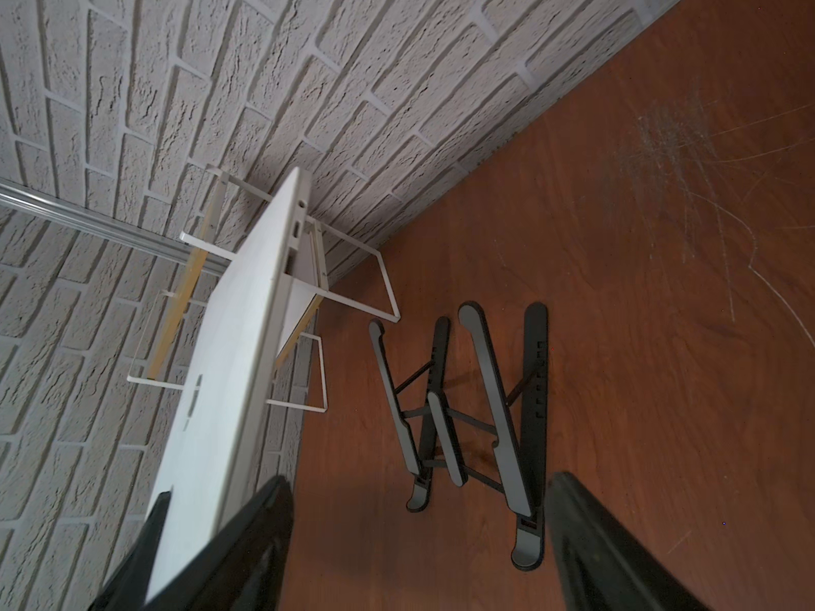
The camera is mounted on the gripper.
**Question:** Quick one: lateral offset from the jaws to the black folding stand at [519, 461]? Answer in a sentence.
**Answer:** The left-right offset of the black folding stand at [519, 461] with respect to the end effector is 9.3 centimeters right.

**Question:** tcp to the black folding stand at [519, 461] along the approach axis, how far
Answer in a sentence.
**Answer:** The fingertips would draw level with the black folding stand at [519, 461] after a forward move of 17.5 centimeters.

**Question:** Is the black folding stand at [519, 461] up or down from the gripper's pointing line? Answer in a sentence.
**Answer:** To aim directly at the black folding stand at [519, 461], the end effector must shift, in its own frame, down.

